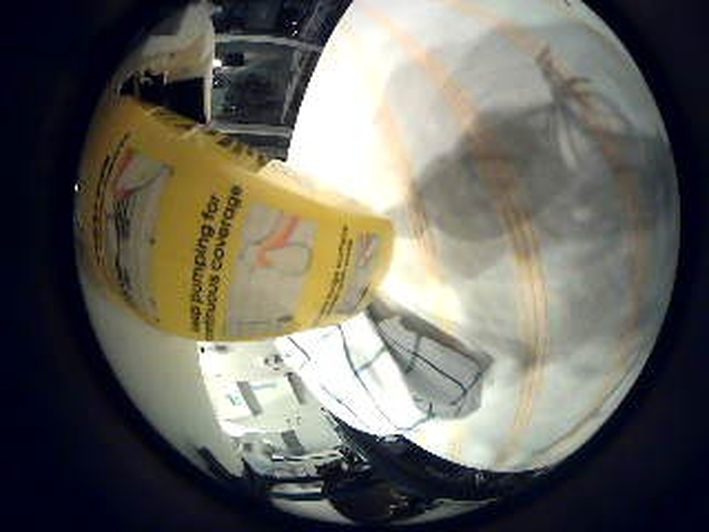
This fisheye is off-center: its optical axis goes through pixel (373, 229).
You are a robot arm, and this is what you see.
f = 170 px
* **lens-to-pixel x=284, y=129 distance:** 187.7 cm
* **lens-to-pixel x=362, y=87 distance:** 19.5 cm
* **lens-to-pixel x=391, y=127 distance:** 15.0 cm
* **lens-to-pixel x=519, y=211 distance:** 6.9 cm
